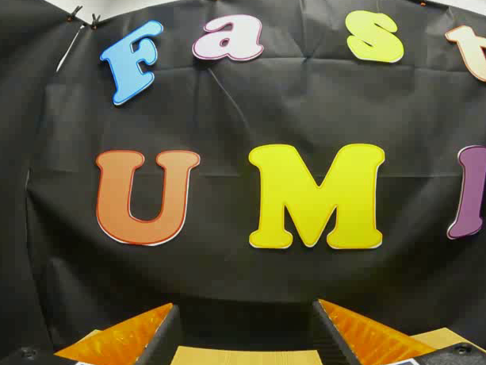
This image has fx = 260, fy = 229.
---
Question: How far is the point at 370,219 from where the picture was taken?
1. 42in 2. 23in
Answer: 2

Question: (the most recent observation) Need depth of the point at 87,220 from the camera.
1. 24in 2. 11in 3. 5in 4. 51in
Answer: 1

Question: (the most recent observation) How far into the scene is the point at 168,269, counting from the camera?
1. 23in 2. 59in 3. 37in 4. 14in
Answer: 1

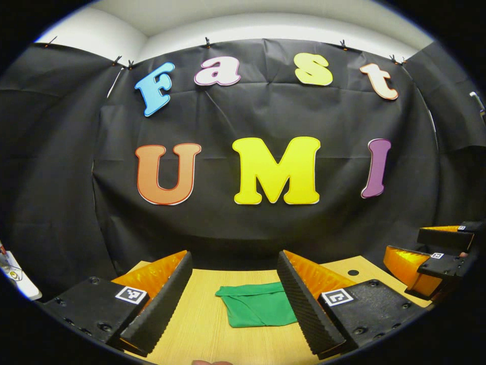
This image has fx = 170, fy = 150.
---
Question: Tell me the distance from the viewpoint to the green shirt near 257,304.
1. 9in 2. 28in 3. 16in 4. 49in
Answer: 3

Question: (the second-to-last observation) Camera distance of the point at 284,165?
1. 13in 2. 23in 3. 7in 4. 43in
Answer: 2

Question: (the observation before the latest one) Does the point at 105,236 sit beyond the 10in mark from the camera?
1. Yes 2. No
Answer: 1

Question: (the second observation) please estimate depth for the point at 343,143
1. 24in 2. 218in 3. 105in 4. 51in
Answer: 1

